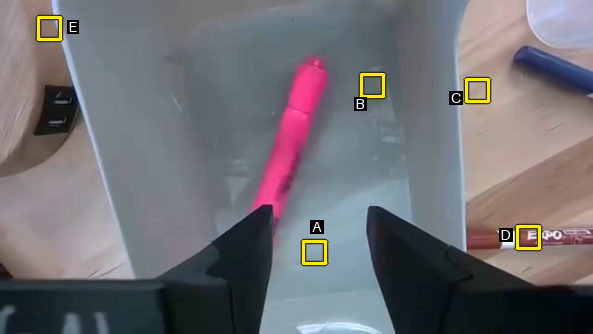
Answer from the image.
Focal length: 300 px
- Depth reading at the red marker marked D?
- 18.3 cm.
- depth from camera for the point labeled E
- 16.0 cm.
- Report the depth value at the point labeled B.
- 17.3 cm.
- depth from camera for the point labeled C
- 17.3 cm.
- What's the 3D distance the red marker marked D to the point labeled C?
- 9.7 cm.
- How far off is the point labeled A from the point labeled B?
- 10.9 cm.
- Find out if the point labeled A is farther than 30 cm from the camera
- No.
